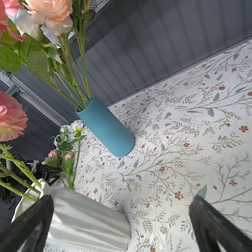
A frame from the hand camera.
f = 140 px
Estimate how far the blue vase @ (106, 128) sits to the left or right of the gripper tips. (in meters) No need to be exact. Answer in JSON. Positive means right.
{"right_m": -0.04}
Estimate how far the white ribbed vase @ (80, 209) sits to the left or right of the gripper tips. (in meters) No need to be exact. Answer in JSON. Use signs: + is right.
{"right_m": -0.07}
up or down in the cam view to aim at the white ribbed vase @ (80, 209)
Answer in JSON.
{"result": "down"}
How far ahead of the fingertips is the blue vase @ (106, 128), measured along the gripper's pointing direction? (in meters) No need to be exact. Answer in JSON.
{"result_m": 0.31}
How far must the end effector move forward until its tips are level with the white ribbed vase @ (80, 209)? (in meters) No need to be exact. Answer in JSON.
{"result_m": 0.10}
